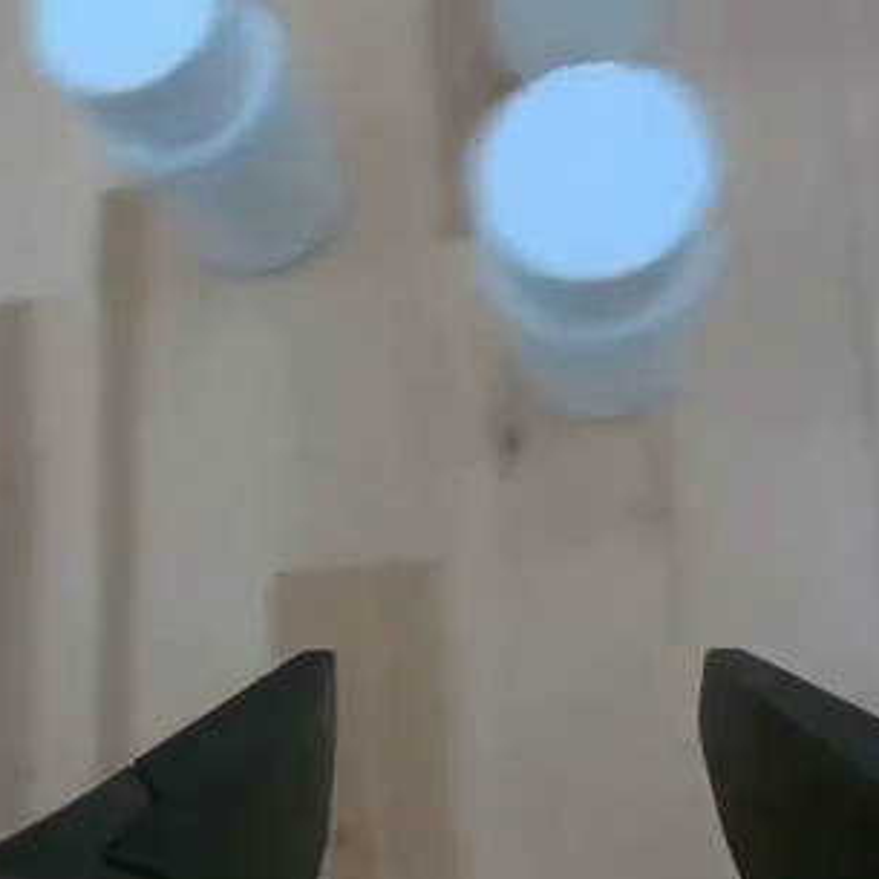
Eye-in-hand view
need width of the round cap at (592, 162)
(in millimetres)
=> About 37 mm
